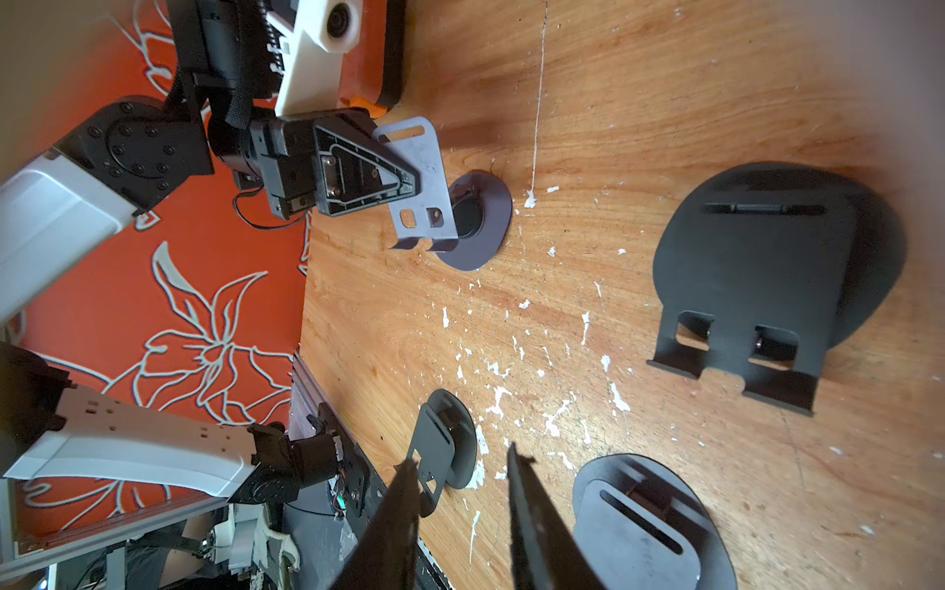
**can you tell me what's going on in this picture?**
robot arms are working over a worn wooden table with several metal stands on it, and one gripper is touching a stand, with a red floral-patterned surface off to the left.

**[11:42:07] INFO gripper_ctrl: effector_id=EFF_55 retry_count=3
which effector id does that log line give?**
the effector id is EFF_55.

**Need the left-right offset of the black stand seen at (767, 265) wrt the fingertips. Give it in inches.**
right 5.2 in

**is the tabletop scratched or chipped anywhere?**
yes, in lots of spots

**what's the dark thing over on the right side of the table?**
it's a black metal stand with a round base, like one for a phone or tablet.

**gripper to the phone stand seen at (479, 224): go left or go right?**
right

